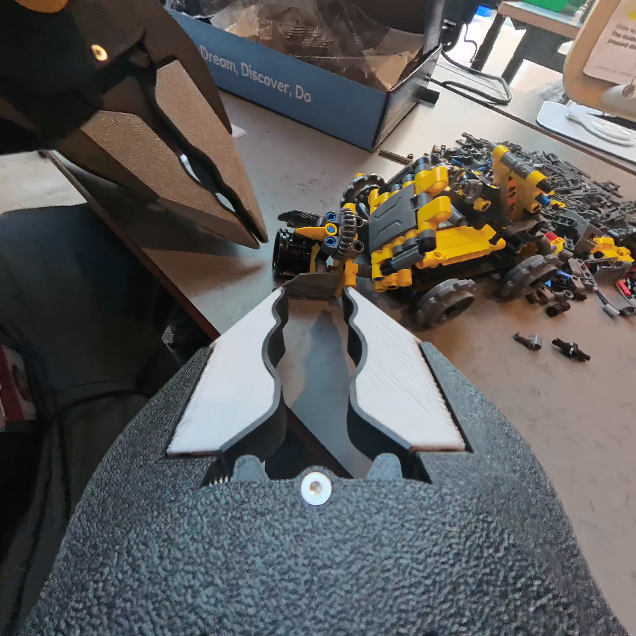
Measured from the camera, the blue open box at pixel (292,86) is 29.6 centimetres away.
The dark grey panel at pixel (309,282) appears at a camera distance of 16.7 centimetres.
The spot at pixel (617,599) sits 11.7 centimetres from the camera.
